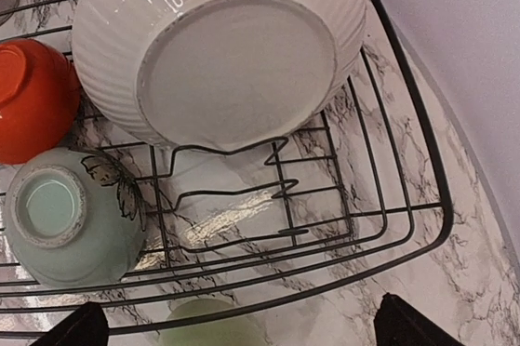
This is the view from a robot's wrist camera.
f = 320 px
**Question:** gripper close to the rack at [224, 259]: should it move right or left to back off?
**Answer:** Right

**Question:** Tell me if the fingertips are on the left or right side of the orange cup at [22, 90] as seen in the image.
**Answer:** Right

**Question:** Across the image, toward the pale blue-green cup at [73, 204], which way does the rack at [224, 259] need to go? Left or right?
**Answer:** Left

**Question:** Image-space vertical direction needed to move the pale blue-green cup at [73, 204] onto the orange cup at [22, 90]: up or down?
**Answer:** Up

